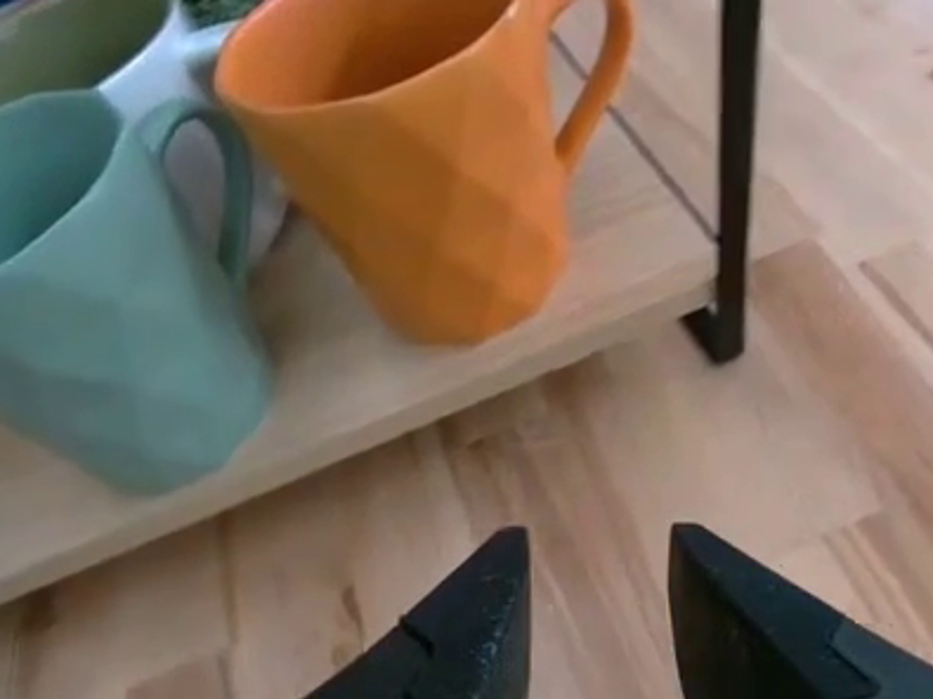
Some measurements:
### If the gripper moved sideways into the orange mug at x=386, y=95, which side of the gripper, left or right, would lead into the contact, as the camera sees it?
left

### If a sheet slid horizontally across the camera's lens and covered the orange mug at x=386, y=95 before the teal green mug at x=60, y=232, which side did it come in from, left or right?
right

